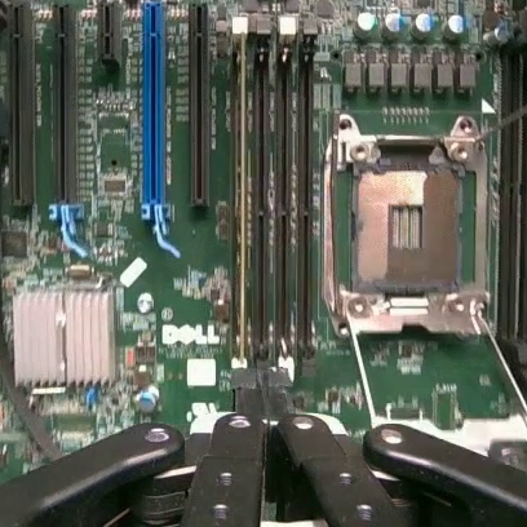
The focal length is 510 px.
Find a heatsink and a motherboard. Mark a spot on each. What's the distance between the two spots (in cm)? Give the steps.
Heatsink: at (63, 327), depth ≈ 23.2 cm
Motherboard: at (270, 191), depth ≈ 23.6 cm
Difference in the image plane ≈ 11.3 cm
Depth difference = 23.6 - 23.2 = 0.4 cm
Total distance = √(difference in the image plane² + depth difference²) = √(11.3² + 0.4²) = 11.3 cm
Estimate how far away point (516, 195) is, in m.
0.233
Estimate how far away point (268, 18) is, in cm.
21.8
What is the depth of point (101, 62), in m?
0.231
